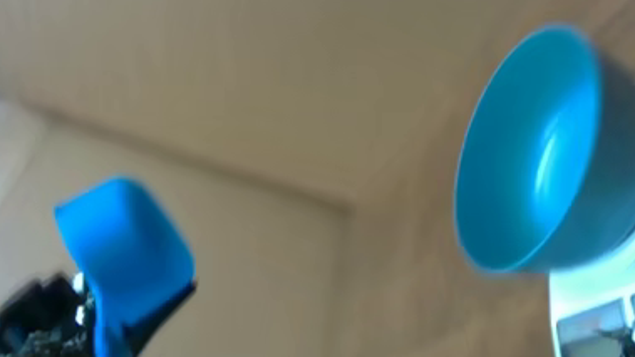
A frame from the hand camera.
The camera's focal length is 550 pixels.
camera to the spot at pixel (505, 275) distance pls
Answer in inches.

20.0 in

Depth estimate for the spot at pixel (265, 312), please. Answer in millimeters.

1077 mm

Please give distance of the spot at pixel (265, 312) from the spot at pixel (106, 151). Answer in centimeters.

44.2 cm

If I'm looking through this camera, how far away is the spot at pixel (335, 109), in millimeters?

900 mm

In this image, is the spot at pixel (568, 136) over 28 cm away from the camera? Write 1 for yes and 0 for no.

1

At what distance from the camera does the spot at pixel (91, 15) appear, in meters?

0.835 m

